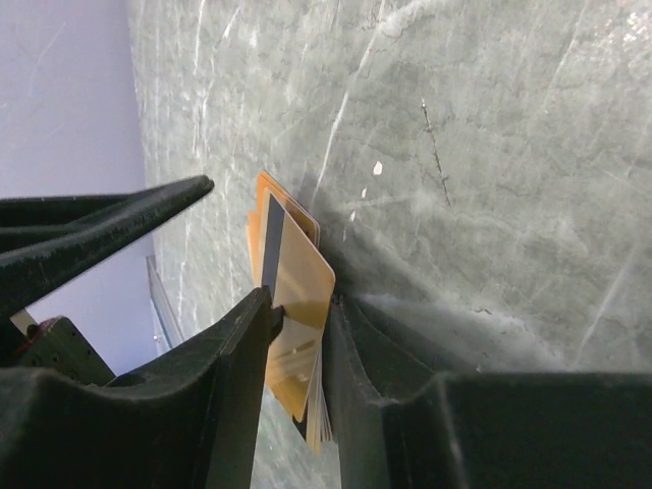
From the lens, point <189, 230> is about 34.6 centimeters away.
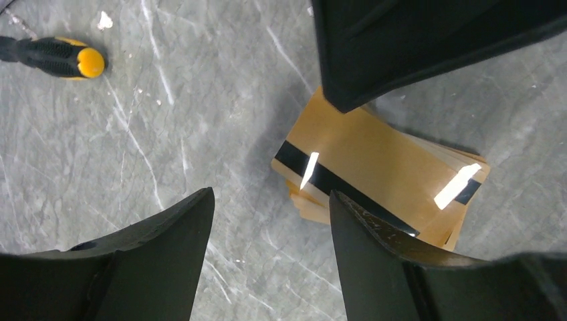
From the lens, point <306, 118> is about 15.1 centimeters away.
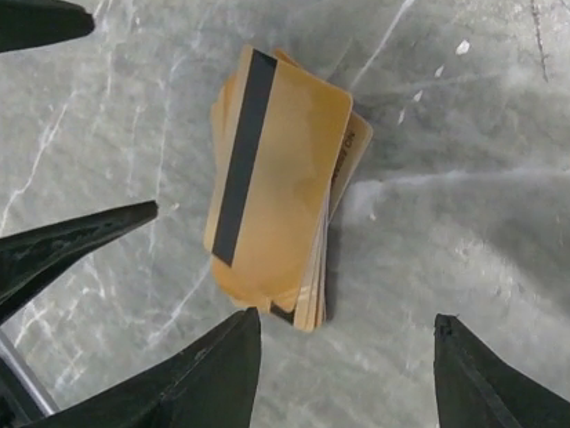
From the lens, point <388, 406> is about 21.3 centimeters away.
